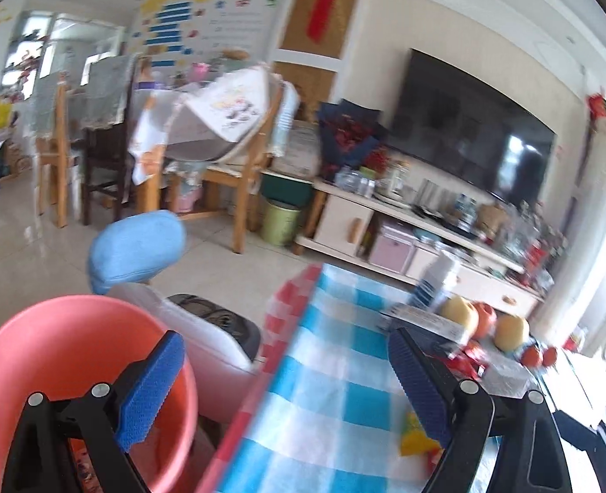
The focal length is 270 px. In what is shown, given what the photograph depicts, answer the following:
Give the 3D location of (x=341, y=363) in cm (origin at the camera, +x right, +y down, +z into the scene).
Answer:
(4.8, 14.2, 30.2)

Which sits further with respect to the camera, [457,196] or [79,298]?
[457,196]

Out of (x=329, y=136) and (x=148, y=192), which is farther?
(x=329, y=136)

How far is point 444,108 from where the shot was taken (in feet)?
4.35

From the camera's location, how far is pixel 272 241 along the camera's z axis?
1.62 m

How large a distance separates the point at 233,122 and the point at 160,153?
35.9cm

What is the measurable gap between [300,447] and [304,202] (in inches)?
55.19

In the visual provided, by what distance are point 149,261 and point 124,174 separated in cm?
87.9

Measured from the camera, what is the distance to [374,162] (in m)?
1.51

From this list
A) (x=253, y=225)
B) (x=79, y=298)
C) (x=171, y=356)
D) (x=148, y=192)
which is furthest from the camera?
(x=253, y=225)

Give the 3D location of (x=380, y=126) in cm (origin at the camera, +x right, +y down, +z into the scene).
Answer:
(46.5, -71.3, 143.4)

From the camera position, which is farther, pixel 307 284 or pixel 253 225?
pixel 253 225

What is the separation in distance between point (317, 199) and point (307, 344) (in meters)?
1.22

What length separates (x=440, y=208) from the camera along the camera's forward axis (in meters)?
1.61

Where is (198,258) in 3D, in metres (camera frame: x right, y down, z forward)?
(-0.528, 0.056, 1.279)

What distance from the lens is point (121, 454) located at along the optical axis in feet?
0.12

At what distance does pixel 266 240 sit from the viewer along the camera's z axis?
1.65 metres

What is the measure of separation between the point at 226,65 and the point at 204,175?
74.2 cm

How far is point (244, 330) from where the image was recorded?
0.57 m

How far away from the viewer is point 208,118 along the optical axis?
95.2 cm

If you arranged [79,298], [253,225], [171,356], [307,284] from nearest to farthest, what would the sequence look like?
[171,356]
[79,298]
[307,284]
[253,225]

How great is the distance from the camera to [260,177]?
153.0 cm

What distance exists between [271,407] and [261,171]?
143.2 cm
